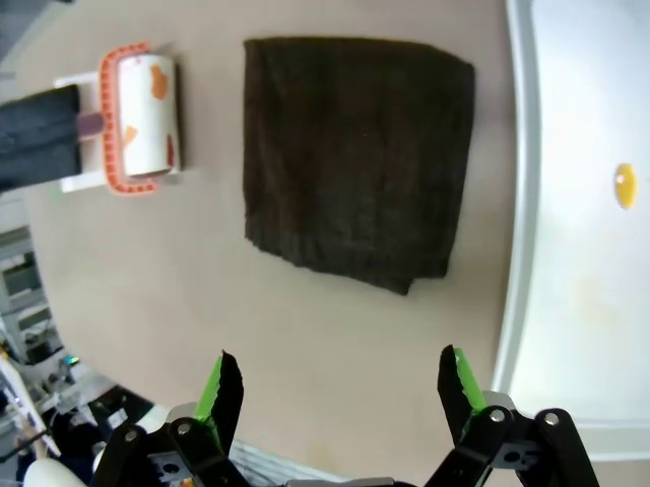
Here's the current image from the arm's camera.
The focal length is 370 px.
the surface at column 111, row 471 distance from viewpoint (centimeters): 6.9
the surface at column 564, row 378 distance from viewpoint (centimeters): 22.4
the surface at column 263, row 52 distance from viewpoint (centimeters): 25.4
the surface at column 182, row 306 distance from viewpoint (centimeters): 38.3
the surface at column 256, row 365 distance from viewpoint (centimeters): 35.9
the surface at column 441, row 23 distance from viewpoint (centimeters): 20.3
estimated depth of the surface at column 433, row 155 (centimeters): 22.5
direct distance the surface at column 182, row 306–the surface at column 111, row 471 (centimeters): 33.1
